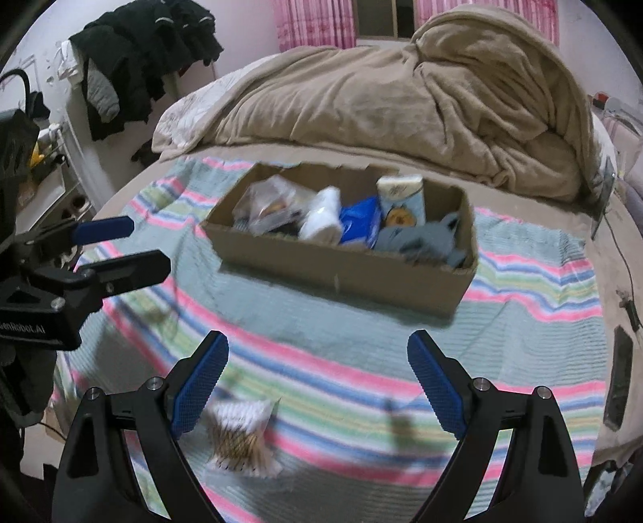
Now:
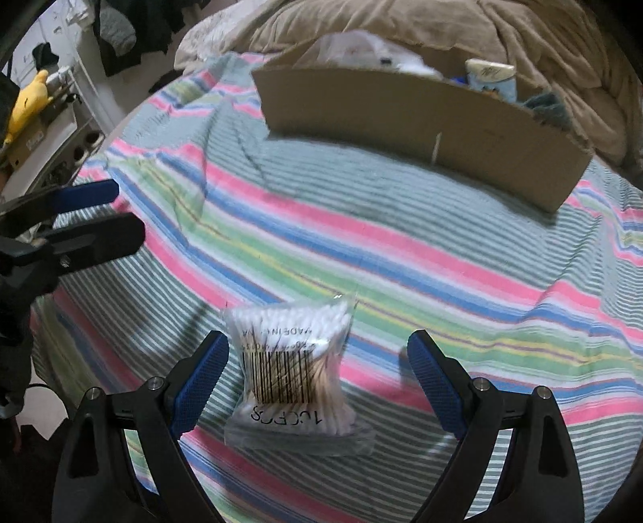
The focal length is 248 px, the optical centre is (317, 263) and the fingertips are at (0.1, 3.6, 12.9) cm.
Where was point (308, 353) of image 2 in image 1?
[244, 431]
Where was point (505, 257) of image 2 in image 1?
[389, 364]
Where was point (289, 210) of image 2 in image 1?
[235, 334]
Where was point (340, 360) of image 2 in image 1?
[266, 434]
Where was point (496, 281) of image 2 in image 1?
[381, 381]
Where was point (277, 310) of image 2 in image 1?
[226, 405]
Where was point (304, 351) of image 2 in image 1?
[242, 429]
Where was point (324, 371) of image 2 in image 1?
[257, 440]
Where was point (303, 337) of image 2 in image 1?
[241, 421]
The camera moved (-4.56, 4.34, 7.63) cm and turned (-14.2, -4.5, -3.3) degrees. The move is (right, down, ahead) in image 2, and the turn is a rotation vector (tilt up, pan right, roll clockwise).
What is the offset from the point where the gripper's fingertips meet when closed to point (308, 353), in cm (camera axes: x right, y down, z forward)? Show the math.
Match in image 1: (244, 431)
Lens distortion: too large to triangulate
Depth by eye ≈ 11.0 cm
Right of the camera ≈ -0.4 cm
Down from the camera ≈ 4.2 cm
Offset = (right, down, depth) − fingertips = (-0.4, 4.2, 11.0) − (0.1, 3.6, 12.9) = (-0.5, 0.6, -1.9) cm
Would closing now pinch that exact spot? yes
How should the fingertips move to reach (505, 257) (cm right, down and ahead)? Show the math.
Match in image 1: (389, 364)
Lens distortion: too large to triangulate
Depth by eye ≈ 12.4 cm
Right of the camera ≈ 11.9 cm
Down from the camera ≈ -0.4 cm
Offset = (right, down, depth) − fingertips = (11.9, -0.4, 12.4) − (0.1, 3.6, 12.9) = (11.8, -4.0, -0.5) cm
Would closing now pinch that exact spot? no
